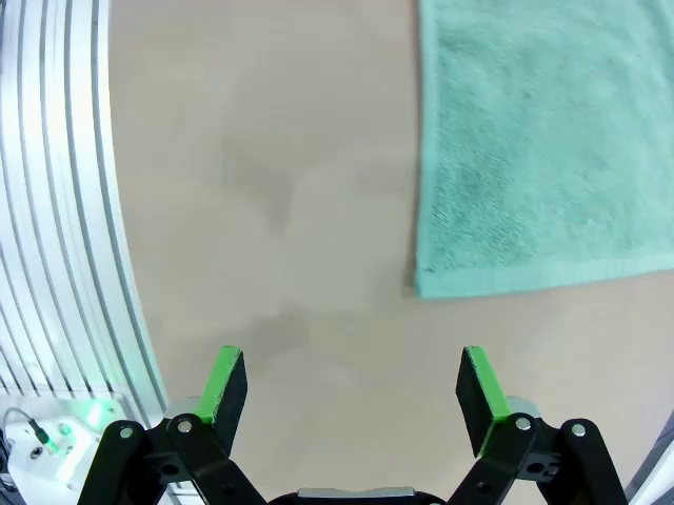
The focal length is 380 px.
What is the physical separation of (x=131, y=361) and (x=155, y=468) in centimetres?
32.2

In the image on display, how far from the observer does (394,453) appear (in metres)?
0.259

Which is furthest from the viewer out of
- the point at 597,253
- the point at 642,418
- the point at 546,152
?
the point at 642,418

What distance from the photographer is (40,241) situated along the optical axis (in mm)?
298

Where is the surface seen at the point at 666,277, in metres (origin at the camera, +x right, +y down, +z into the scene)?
(0.300, 0.015, 0.256)

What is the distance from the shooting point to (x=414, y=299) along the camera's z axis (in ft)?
0.705

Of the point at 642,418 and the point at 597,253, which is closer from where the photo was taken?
the point at 597,253

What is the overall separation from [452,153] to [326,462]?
223 mm

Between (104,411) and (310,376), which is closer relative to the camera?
(310,376)

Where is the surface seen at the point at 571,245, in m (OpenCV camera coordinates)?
(0.155, -0.010, 0.222)

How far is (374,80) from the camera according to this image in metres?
0.171

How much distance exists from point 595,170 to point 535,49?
89 millimetres

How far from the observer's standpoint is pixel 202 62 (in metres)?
0.156

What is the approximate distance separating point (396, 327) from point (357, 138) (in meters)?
0.109

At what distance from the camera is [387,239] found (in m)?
0.200

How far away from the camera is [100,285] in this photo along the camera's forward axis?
1.061ft

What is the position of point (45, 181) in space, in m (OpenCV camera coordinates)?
(-0.276, -0.075, 0.280)

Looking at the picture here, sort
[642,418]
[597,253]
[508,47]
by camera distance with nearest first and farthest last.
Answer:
[508,47] < [597,253] < [642,418]

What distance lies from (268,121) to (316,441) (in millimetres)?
204

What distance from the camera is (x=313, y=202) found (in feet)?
0.615

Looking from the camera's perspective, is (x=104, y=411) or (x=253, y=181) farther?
(x=104, y=411)

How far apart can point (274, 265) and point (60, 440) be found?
0.380m

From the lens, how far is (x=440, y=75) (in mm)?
174
